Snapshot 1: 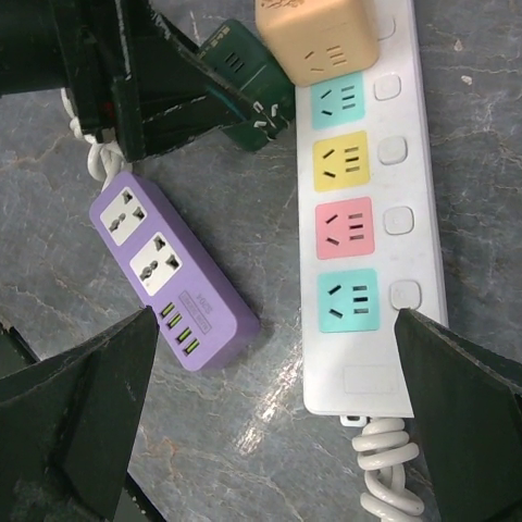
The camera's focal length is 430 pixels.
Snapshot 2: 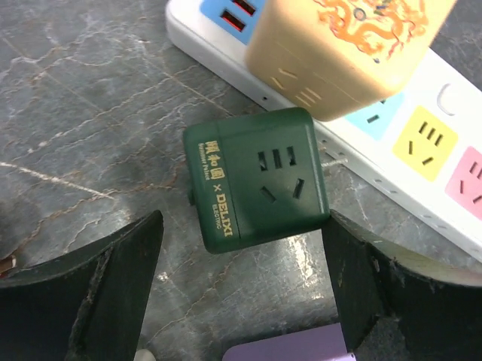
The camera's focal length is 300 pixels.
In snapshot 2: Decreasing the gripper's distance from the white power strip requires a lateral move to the right.
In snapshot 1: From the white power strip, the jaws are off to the left as seen in the photo.
